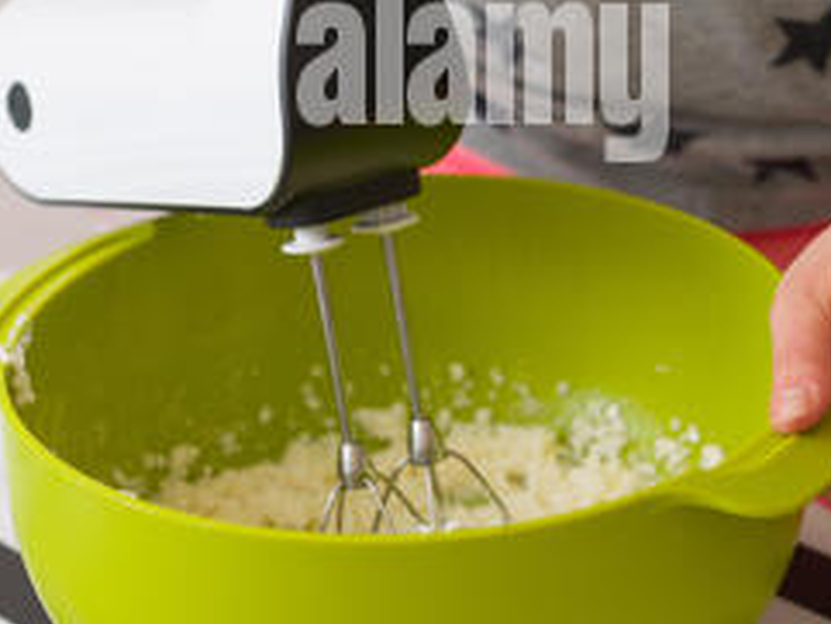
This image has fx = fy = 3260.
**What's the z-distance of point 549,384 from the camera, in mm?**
1367 millimeters.

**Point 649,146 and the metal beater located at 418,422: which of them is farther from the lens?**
Point 649,146.

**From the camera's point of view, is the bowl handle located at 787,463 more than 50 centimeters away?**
Yes.

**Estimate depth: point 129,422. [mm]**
1302 millimeters.

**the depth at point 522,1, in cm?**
146.5 centimeters.

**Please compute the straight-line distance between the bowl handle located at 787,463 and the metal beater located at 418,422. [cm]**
18.5 centimeters.

